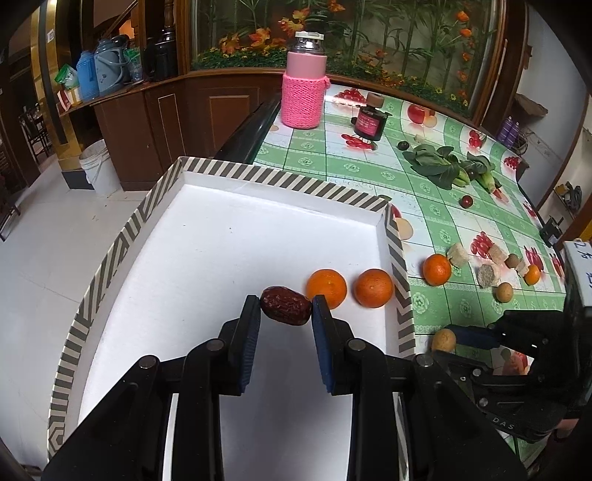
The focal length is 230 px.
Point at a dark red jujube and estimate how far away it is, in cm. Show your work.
Position in the image: (285, 306)
Opposite edges: (280, 322), (291, 289)
Size in the image = sqrt((291 - 280)^2 + (322 - 289)^2) = 35 px
True size: about 1.8 cm
Depth = focal length * true size / size in the image = 230 * 1.8 / 35 = 11.8 cm
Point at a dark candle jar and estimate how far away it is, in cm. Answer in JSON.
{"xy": [369, 122], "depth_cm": 36.3}
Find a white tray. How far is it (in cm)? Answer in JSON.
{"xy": [207, 237], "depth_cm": 19.6}
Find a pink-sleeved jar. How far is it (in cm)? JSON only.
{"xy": [303, 83], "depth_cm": 31.0}
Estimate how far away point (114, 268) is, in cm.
13.6
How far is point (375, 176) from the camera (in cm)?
30.5
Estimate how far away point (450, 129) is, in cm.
43.6
